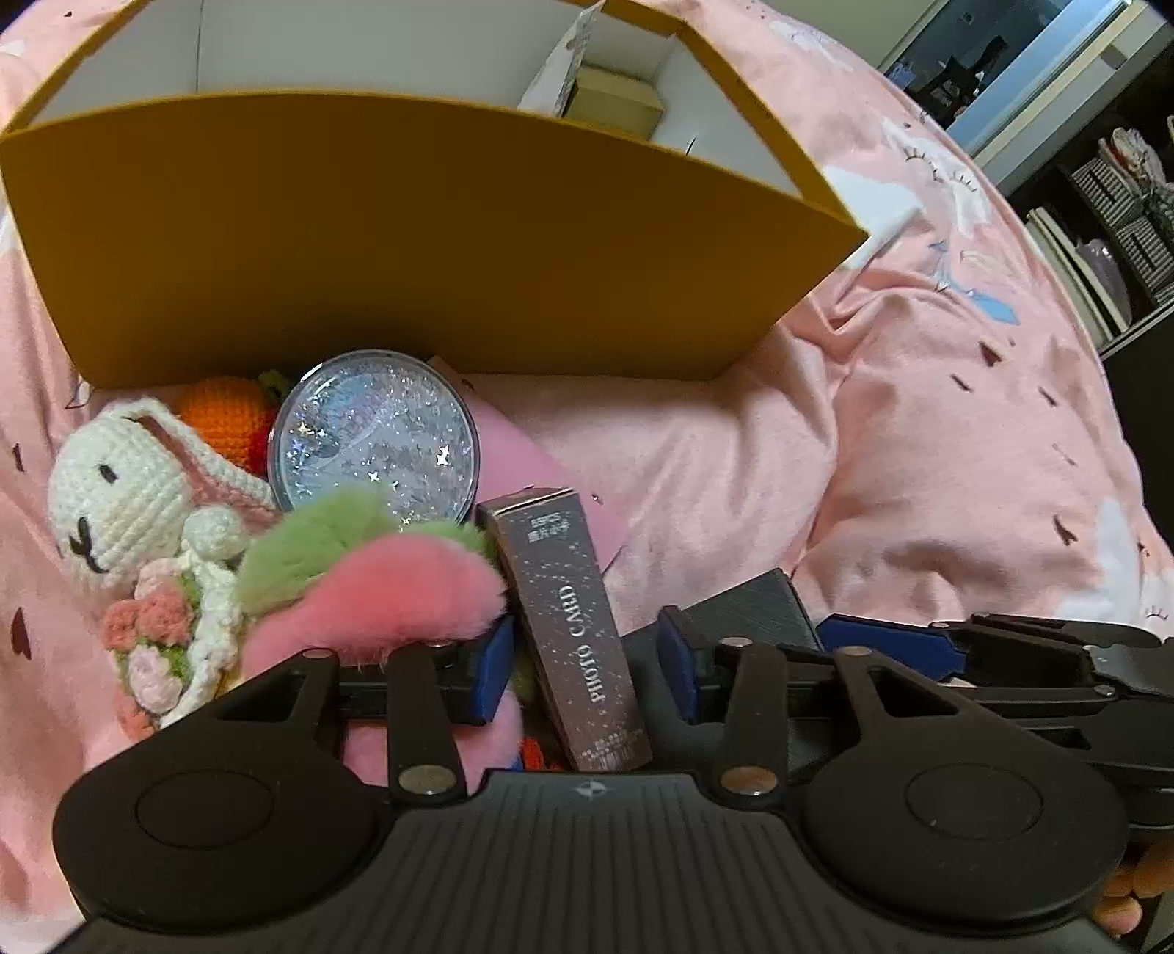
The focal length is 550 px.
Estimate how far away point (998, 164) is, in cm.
135.4
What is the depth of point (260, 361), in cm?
16.9
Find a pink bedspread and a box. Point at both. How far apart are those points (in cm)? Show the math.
Pink bedspread: at (919, 448), depth ≈ 21.0 cm
Box: at (540, 534), depth ≈ 14.2 cm
Difference in the image plane ≈ 16.0 cm
Depth difference = 21.0 − 14.2 = 6.8 cm
Straight-line distance = √(difference in the image plane² + depth difference²) = √(16.0² + 6.8²) = 17.4 cm
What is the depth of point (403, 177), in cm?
12.0
